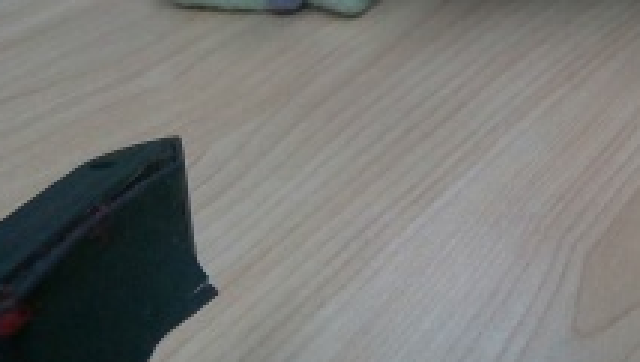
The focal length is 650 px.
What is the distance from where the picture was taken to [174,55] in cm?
27.3

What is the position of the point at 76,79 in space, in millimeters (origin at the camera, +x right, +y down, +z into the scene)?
(-92, -40, 271)

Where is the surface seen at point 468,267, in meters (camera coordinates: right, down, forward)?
(0.037, 0.022, 0.160)

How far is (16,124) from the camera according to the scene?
25.4 cm

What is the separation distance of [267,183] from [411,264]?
0.183 feet

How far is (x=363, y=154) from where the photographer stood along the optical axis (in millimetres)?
202

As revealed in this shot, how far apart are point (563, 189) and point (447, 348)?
59mm

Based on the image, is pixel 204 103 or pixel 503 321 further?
pixel 204 103

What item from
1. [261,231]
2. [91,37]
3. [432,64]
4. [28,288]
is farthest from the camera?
[91,37]

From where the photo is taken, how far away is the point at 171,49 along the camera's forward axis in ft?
0.91

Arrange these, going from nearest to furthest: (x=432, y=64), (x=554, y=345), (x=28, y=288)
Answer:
1. (x=28, y=288)
2. (x=554, y=345)
3. (x=432, y=64)

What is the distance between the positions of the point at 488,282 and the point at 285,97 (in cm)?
10.9

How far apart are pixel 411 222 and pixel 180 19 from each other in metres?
0.17

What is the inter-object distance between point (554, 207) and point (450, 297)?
40 mm

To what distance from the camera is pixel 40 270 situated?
2.75 inches

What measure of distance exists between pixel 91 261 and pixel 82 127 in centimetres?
17.9

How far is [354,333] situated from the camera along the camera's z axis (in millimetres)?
154

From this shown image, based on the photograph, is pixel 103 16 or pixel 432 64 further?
pixel 103 16

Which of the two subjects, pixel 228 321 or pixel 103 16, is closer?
pixel 228 321

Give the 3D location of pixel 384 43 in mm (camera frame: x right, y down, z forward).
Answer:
(25, -53, 250)

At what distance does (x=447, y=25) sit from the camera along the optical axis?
252 mm

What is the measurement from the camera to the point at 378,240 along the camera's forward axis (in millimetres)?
174

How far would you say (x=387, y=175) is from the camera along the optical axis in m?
0.19
